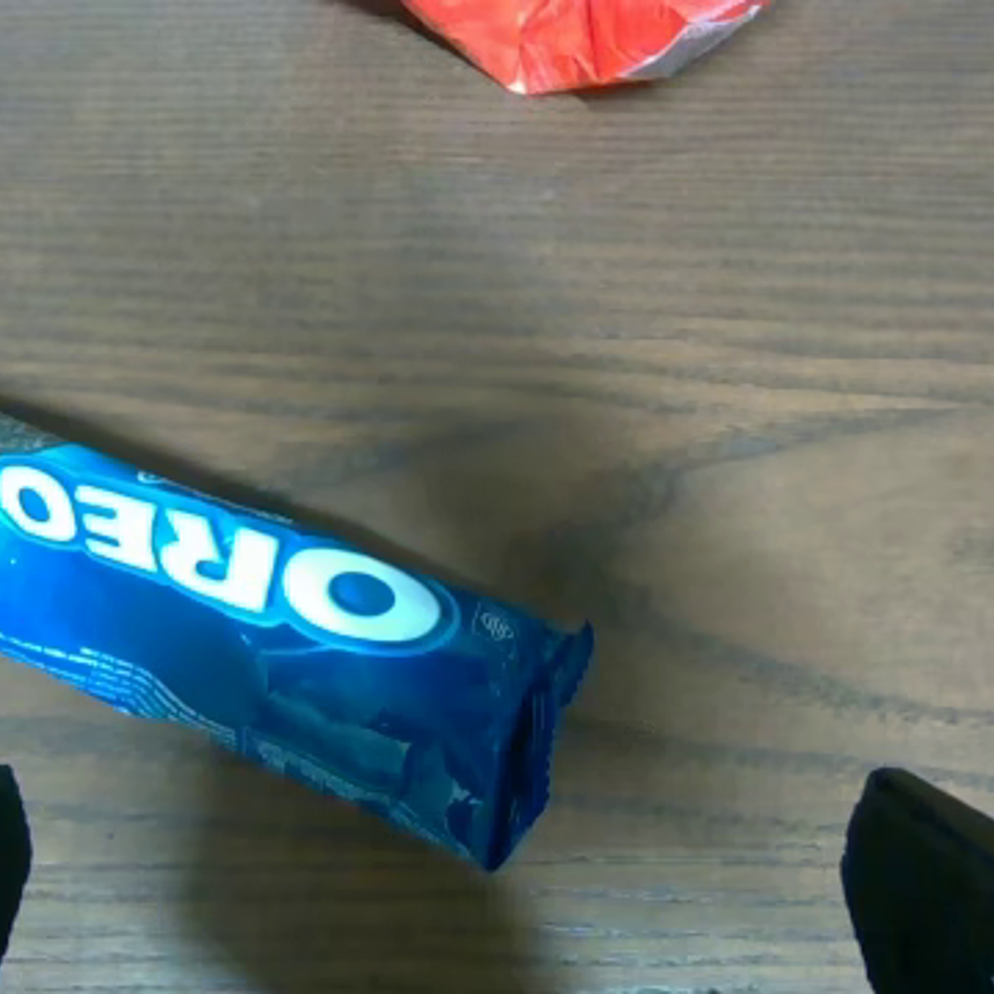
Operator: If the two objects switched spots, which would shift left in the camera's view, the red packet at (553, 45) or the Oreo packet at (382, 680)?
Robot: the red packet
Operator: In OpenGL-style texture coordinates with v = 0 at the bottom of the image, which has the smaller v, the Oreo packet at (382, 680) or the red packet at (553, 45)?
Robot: the Oreo packet
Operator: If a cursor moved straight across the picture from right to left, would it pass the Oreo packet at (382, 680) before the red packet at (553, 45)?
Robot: no
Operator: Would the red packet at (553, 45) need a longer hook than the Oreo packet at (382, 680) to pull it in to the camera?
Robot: yes
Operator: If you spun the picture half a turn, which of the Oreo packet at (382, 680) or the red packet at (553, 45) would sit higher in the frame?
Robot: the Oreo packet
